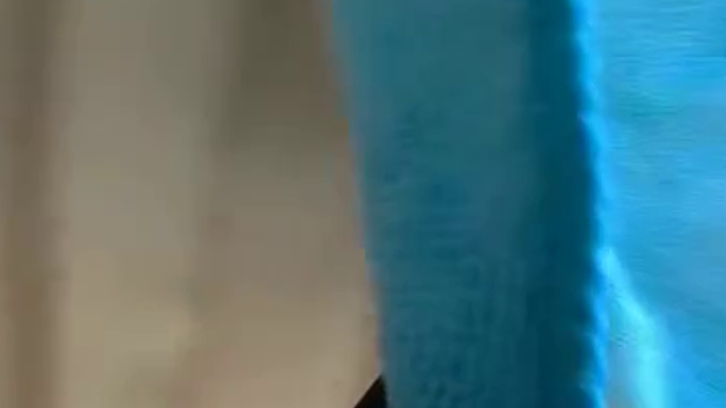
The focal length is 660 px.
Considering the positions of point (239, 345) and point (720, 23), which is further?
point (239, 345)

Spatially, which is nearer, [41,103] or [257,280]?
[41,103]

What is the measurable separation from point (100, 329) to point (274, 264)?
0.05m

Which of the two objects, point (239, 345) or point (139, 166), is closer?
point (139, 166)

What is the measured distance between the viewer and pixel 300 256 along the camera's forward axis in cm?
19.0

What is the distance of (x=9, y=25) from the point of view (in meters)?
0.16

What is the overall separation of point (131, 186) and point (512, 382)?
0.14 metres

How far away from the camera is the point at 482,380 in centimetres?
6.4

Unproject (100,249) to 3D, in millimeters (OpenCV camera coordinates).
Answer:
(-73, 13, 184)

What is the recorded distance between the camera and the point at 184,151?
17.7 centimetres

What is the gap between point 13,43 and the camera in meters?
0.16

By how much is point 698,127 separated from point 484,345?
14.3 centimetres

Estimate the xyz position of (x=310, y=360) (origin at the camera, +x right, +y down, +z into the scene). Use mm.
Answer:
(-16, 48, 202)

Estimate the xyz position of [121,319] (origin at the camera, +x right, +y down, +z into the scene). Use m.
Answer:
(-0.070, 0.034, 0.191)

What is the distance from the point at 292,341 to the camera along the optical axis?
199 mm

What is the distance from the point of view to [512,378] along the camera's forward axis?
63 mm

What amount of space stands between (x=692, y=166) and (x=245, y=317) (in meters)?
0.13

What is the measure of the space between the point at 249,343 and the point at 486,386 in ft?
0.47

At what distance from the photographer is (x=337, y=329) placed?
0.653ft

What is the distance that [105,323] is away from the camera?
0.19 metres

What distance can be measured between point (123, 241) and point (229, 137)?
0.04 m
